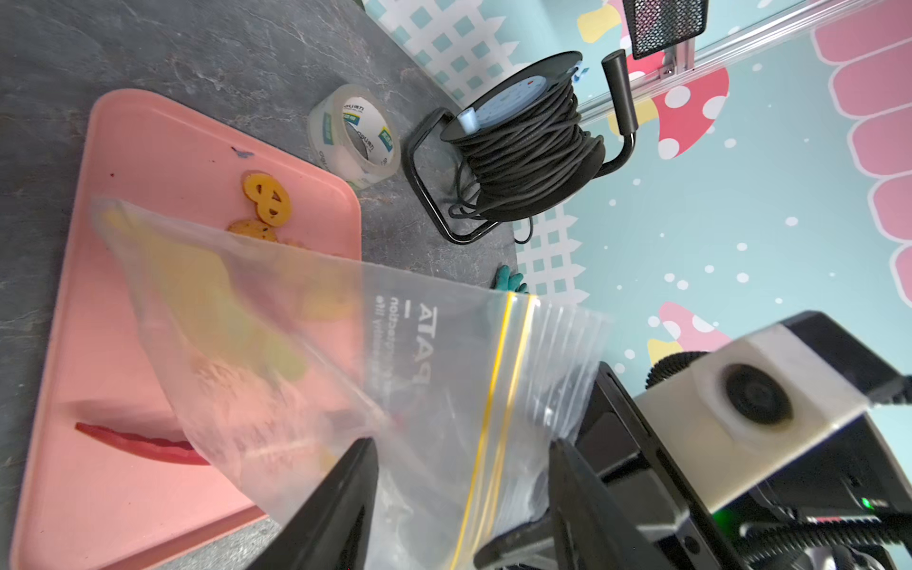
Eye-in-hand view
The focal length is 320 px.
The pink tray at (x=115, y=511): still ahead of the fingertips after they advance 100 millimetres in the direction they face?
No
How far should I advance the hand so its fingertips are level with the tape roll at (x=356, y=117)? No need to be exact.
390 millimetres
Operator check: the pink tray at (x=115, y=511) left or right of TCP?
Left
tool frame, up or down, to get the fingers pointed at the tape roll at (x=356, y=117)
Up
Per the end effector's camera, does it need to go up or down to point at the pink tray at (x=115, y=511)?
Down
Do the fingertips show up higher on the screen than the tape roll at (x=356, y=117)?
No
